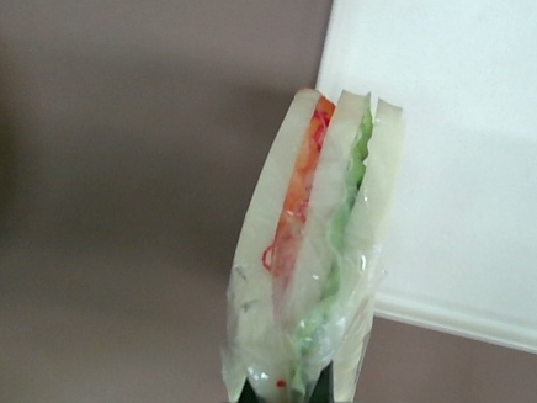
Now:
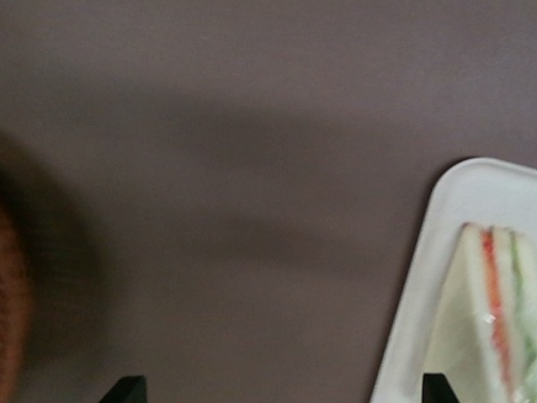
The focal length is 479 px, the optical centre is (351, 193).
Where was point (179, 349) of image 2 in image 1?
[96, 164]
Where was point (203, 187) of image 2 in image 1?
out of view
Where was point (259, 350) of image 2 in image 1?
[178, 164]
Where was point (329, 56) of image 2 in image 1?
out of view
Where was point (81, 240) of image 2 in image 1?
out of view
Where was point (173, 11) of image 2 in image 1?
out of view
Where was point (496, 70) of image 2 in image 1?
out of view
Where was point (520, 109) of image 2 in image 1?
out of view
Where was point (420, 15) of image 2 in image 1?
out of view
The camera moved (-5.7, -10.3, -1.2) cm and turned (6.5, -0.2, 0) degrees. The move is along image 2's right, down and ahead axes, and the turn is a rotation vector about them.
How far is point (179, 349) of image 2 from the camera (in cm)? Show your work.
In image 1: (96, 164)
Lens distortion: small
With the camera's turn undone = (96, 164) rotated by (-6.5, 0.2, 0) degrees = (98, 218)
Parallax in y = 218 - 349 = -131 px
Pixels from centre = 218 - 193 = 25 px
Depth = (focal length * move down - pixels from centre * move ahead) / parallax = (479 * (-10.3) - 25 * (-1.2)) / (-131) = (-4933.7 - (-30)) / (-131) = -4903.7 / (-131) = 37.4 cm
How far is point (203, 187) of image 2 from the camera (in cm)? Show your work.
In image 1: out of view, so can't triangulate
Depth by eye ≈ 34.8 cm
